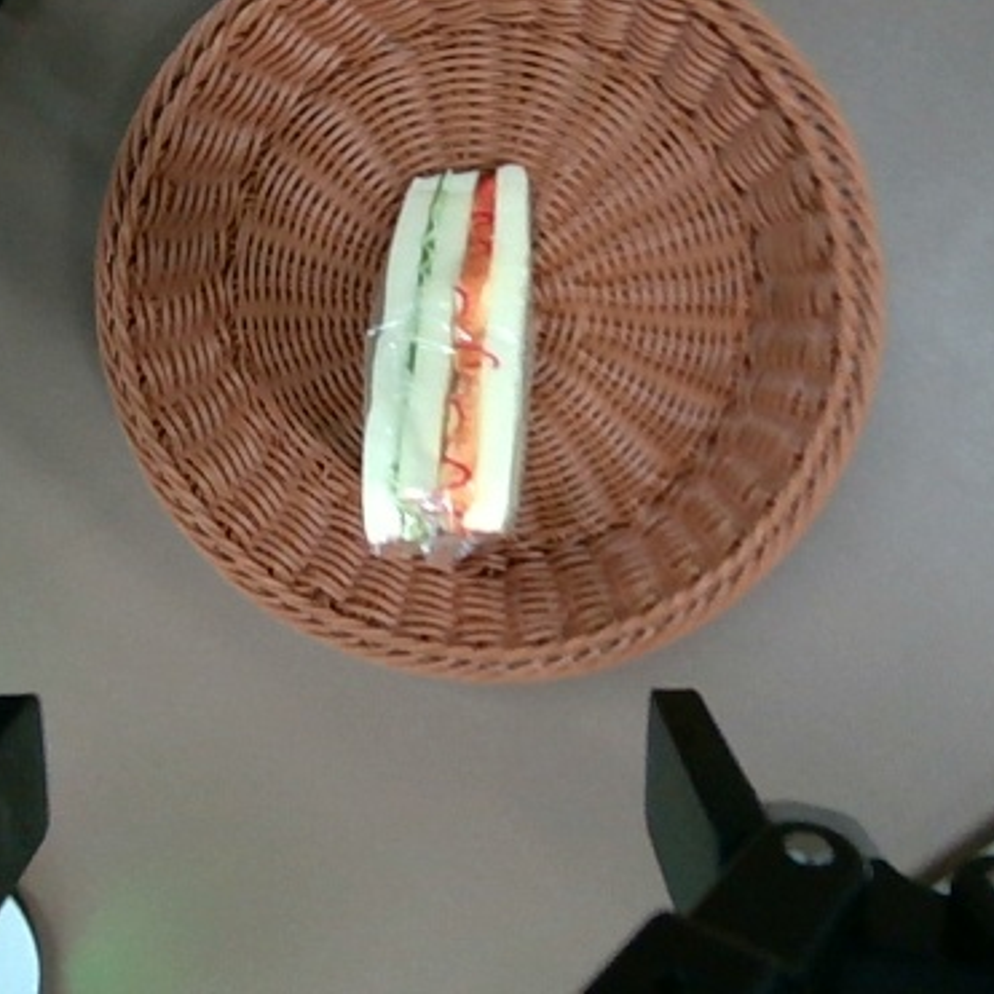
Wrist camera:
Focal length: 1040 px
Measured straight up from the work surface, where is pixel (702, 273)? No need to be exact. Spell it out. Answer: seventeen millimetres
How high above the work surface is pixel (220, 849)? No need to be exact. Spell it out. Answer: zero millimetres
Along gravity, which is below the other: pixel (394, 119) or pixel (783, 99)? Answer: pixel (394, 119)
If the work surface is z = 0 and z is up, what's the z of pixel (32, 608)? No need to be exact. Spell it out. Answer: zero millimetres
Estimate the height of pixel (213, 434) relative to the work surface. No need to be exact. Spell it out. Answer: thirty-five millimetres
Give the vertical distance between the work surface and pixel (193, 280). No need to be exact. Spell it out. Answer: twenty-eight millimetres
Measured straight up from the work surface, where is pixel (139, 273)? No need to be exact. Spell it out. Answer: fifty-one millimetres
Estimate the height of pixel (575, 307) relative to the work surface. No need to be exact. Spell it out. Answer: twenty-one millimetres
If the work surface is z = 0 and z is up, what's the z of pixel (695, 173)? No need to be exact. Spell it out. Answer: fifteen millimetres
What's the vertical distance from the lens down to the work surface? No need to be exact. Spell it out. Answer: four hundred thirty-four millimetres
